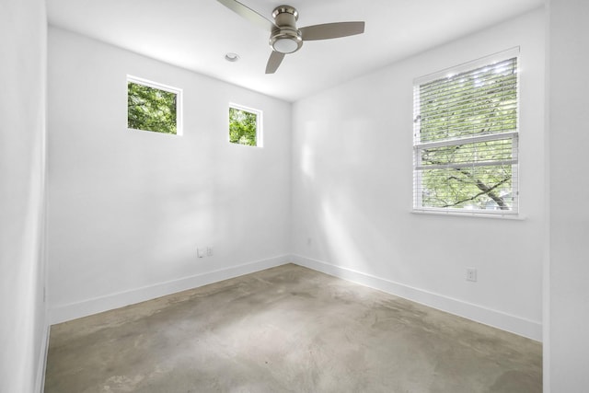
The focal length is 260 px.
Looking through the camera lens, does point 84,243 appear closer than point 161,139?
Yes

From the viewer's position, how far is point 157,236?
10.00 ft

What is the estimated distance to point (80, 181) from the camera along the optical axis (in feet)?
8.38

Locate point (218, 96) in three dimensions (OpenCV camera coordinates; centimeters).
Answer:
(-103, -136, 357)

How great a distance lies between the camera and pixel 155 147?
3029 millimetres

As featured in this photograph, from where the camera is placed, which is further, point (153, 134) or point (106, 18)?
point (153, 134)

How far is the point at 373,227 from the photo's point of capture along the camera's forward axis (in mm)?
3359

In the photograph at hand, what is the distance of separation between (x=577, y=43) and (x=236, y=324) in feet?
9.60

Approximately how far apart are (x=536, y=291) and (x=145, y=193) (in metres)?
3.86

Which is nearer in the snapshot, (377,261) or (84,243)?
(84,243)

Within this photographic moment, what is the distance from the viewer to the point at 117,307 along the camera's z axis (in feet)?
8.98

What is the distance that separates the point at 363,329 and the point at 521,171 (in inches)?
76.5

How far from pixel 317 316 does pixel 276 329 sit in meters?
0.46

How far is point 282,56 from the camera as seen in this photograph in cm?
241

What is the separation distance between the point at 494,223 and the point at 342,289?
70.0 inches

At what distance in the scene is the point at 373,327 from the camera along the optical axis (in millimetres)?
2389

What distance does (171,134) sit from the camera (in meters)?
3.16

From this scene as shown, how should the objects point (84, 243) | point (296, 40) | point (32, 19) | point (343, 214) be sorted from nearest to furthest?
point (32, 19) < point (296, 40) < point (84, 243) < point (343, 214)

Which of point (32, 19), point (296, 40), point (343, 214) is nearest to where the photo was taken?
point (32, 19)

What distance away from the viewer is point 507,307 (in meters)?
2.34

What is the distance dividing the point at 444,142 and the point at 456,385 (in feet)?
6.95

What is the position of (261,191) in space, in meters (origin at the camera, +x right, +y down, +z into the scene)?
(-0.51, -0.07, 4.13)

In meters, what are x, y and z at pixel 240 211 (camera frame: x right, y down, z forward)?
(-0.79, 0.22, 3.85)
